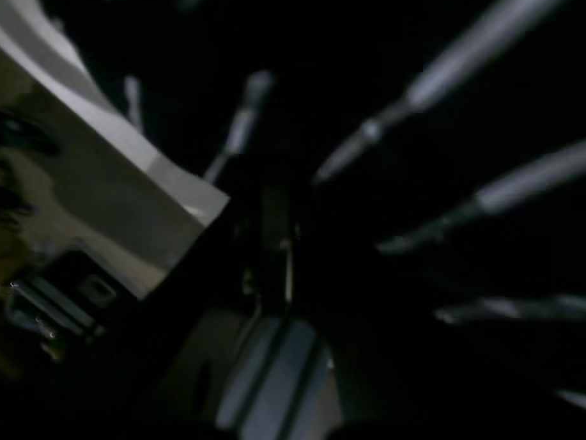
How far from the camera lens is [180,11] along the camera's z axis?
9.4 centimetres

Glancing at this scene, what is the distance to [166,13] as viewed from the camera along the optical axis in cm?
9.5

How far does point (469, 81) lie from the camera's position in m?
0.081

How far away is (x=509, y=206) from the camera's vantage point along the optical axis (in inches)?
3.68

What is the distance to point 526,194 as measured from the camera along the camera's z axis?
0.295 feet

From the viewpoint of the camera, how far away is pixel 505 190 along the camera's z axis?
92 mm

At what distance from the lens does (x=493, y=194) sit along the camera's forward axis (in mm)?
93
